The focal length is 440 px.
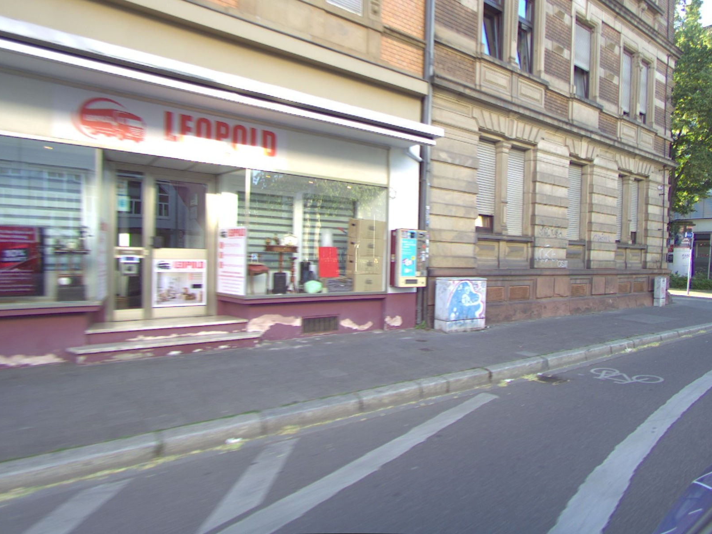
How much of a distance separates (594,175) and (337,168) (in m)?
8.67

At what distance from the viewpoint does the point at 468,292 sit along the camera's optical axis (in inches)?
339

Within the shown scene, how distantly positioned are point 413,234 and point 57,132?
5451mm

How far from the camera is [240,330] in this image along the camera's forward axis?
6.67m

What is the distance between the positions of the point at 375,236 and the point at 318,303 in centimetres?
160

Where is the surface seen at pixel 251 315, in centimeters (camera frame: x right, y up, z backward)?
(-161, -72, -678)

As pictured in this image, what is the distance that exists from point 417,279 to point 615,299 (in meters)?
8.00

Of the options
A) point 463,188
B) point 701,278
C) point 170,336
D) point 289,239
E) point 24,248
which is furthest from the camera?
point 701,278

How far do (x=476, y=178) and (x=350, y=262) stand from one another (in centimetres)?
356

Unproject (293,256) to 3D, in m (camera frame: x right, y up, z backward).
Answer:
(-1.11, 0.18, -7.91)

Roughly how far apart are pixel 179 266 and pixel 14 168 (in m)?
2.38

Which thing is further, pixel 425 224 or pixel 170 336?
pixel 425 224

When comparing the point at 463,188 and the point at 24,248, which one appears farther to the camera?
the point at 463,188

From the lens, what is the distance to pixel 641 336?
8541 mm

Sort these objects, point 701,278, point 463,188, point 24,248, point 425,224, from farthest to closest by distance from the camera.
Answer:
point 701,278 > point 463,188 > point 425,224 > point 24,248

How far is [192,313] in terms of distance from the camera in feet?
22.8

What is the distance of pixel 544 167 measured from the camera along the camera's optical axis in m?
11.0

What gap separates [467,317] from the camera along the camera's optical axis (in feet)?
28.3

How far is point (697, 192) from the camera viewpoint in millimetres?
29669

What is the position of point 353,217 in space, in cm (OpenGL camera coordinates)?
(-5, 86, -795)

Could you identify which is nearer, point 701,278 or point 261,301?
point 261,301

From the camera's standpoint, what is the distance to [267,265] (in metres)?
7.15

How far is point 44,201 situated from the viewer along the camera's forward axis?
19.3 ft
